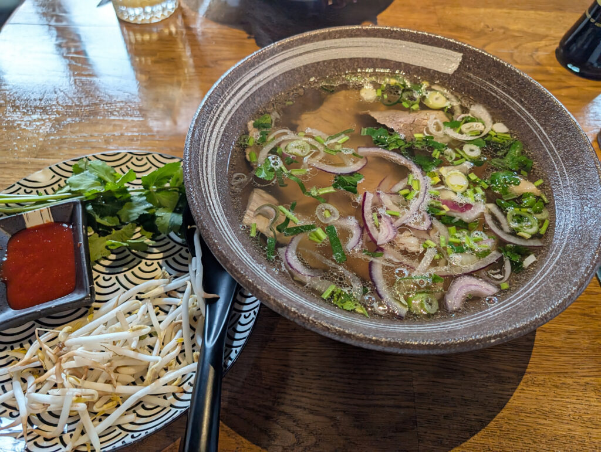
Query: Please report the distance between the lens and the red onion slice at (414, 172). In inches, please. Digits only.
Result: 13.3
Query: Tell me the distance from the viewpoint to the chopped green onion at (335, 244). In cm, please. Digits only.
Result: 30.5
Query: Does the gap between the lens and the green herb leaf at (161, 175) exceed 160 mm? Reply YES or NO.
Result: YES.
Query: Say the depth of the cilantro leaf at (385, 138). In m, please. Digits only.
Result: 0.352
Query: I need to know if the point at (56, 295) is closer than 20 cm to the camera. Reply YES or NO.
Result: NO.
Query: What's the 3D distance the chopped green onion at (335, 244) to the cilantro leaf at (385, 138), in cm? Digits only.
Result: 8.6
